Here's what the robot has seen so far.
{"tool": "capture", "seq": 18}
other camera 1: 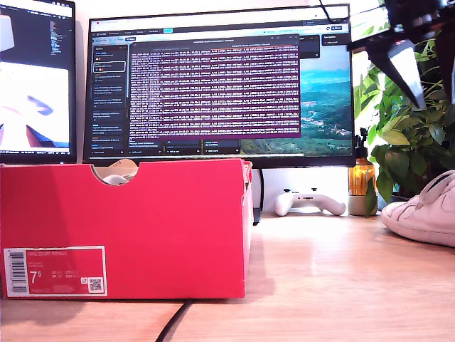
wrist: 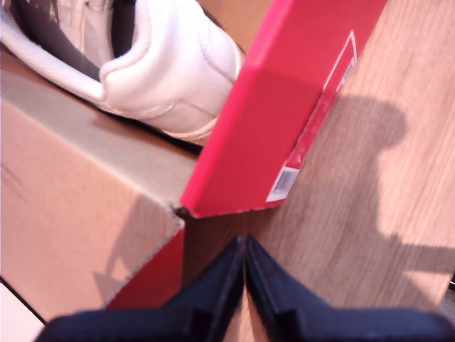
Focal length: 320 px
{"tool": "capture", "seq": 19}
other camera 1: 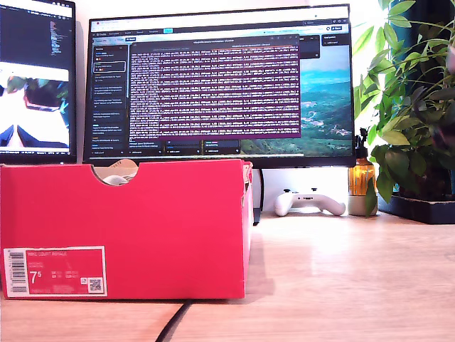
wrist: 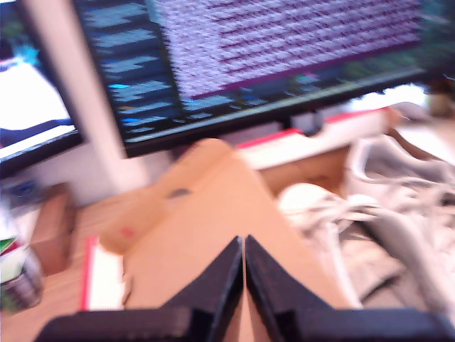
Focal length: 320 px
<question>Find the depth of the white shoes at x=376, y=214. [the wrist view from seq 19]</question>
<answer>0.283 m</answer>
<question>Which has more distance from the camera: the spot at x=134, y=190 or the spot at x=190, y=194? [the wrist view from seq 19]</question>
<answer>the spot at x=134, y=190</answer>
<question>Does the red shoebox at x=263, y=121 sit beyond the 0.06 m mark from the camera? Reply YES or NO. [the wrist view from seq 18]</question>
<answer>YES</answer>
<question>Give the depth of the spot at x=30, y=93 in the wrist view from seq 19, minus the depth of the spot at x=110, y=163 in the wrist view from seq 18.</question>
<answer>0.310 m</answer>
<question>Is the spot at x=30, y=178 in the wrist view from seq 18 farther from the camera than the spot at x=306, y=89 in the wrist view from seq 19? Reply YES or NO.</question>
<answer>NO</answer>
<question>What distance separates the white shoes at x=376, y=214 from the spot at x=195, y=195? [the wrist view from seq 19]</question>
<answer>0.212 m</answer>
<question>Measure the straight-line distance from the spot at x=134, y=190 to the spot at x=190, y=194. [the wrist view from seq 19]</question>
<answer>0.212 m</answer>
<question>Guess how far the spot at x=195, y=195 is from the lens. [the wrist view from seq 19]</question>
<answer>0.403 m</answer>
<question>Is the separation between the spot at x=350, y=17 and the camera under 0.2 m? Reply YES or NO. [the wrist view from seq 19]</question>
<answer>NO</answer>
